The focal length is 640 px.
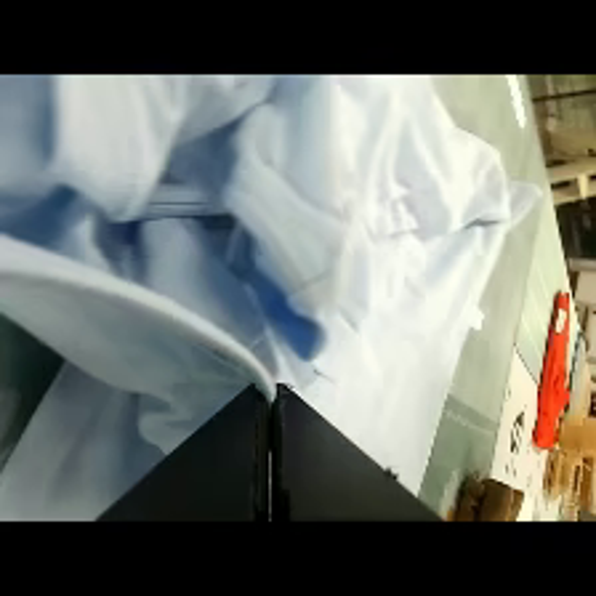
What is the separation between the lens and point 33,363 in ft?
0.659

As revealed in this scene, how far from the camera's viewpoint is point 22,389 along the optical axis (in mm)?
199

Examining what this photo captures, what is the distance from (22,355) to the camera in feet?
0.647

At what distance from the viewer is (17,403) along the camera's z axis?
0.198 meters
